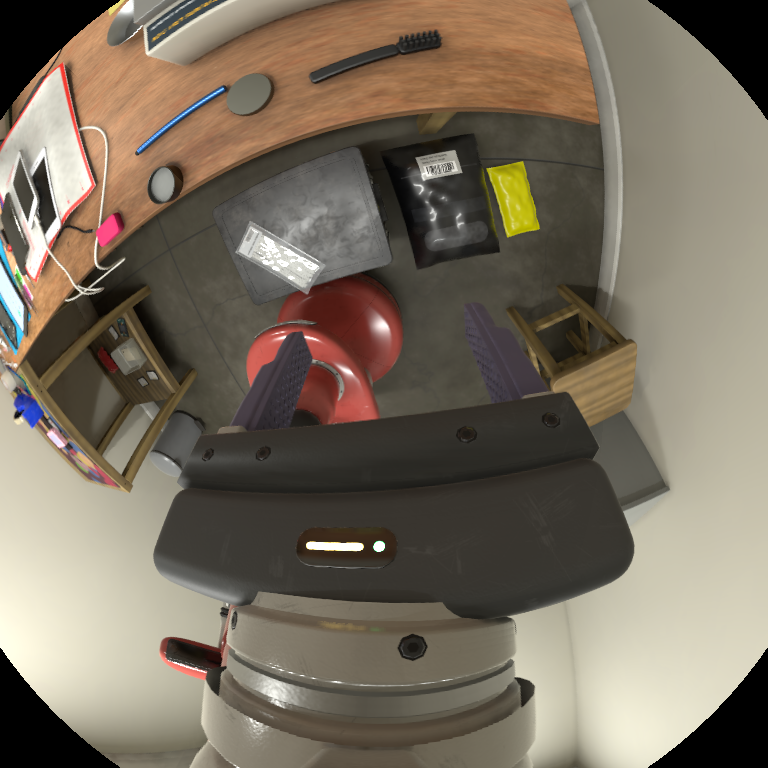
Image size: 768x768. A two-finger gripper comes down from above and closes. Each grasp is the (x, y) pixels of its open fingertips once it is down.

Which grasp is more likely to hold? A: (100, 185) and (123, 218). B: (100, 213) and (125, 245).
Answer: B

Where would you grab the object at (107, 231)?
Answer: [[106, 213], [118, 245]]

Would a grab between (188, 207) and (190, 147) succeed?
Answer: No

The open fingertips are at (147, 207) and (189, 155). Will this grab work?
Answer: Yes

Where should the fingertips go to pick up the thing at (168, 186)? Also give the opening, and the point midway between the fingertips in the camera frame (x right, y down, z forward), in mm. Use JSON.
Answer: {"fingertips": [[167, 212], [168, 155]], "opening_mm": 62, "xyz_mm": [-213, -197, 166]}

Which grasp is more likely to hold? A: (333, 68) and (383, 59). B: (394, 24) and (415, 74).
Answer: B

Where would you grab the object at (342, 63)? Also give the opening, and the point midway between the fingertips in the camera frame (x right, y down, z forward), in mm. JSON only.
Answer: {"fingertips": [[390, 31], [406, 69]], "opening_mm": 45, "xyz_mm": [11, -261, 104]}

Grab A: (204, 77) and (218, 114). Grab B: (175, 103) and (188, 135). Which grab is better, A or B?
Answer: B

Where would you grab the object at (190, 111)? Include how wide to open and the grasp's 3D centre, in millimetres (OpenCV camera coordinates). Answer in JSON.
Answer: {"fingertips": [[174, 105], [179, 140]], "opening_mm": 43, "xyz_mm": [-195, -246, 126]}

